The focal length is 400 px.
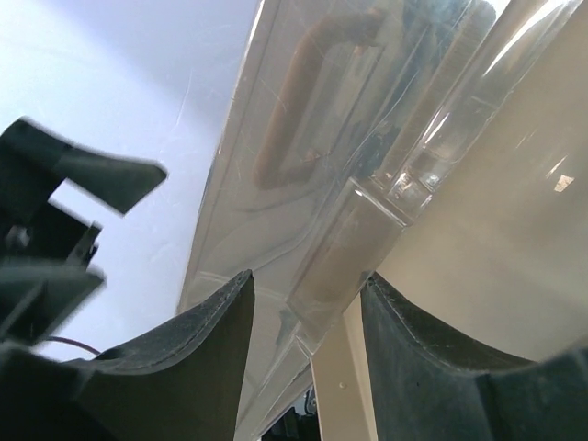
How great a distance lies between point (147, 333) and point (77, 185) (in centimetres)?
27.3

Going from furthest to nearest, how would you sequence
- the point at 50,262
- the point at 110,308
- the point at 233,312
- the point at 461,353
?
the point at 110,308
the point at 50,262
the point at 233,312
the point at 461,353

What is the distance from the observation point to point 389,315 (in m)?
0.095

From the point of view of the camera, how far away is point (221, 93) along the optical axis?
0.728 metres

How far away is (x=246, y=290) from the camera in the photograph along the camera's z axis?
0.129m

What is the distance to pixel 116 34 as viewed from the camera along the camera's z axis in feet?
2.142

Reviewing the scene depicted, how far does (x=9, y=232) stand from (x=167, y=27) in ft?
1.654

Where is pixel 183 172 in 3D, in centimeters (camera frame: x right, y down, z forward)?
(-20.7, -9.1, 76.2)

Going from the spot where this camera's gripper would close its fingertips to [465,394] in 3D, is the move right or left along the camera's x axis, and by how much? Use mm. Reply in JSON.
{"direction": "right", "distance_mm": 17}

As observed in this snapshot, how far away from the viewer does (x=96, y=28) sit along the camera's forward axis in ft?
2.112

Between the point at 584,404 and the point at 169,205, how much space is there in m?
0.793

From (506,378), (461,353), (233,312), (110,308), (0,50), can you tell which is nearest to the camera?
(506,378)

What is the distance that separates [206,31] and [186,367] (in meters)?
0.719

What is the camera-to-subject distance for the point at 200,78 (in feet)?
2.330

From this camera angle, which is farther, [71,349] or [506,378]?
[71,349]

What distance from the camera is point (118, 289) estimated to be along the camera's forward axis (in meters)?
0.813

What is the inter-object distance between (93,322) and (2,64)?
19.35 inches

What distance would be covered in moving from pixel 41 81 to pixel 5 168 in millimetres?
450

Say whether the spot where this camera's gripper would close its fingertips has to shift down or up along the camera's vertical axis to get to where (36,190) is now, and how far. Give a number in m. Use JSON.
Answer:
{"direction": "up", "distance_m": 0.043}

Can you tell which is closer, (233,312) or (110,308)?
(233,312)

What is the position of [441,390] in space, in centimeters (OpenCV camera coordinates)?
(2.2, 2.5, 5.7)

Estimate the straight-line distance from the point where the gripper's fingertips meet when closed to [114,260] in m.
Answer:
0.734

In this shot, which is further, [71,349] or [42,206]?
[71,349]

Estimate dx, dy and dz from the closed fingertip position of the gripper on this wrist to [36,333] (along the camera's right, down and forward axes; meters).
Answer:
(-0.171, 0.052, 0.113)

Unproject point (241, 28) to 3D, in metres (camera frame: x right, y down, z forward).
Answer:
(-0.091, -0.333, 0.697)

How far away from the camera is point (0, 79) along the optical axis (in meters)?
0.635

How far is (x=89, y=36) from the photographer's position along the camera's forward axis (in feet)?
2.113
